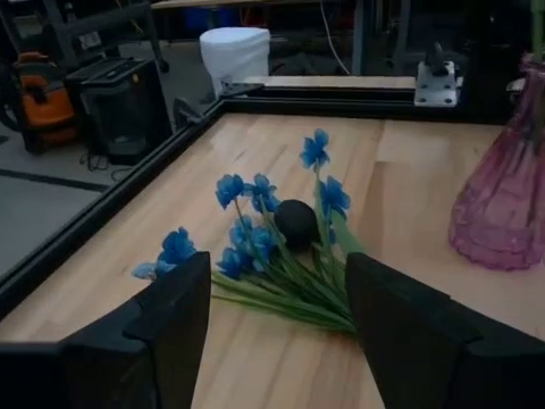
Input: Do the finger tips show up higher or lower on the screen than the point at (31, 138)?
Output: lower
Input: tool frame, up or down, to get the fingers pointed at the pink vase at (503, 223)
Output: down
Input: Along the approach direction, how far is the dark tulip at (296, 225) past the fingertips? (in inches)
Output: 6.9 inches
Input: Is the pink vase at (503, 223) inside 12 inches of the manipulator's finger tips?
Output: yes
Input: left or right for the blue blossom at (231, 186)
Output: left
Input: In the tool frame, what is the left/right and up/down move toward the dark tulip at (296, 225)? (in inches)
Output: right 1.1 inches, down 2.3 inches
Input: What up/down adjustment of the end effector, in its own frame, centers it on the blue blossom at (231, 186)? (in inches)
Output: down 1.2 inches
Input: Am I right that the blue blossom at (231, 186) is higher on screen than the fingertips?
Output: yes
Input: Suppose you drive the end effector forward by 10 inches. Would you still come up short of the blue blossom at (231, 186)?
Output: no
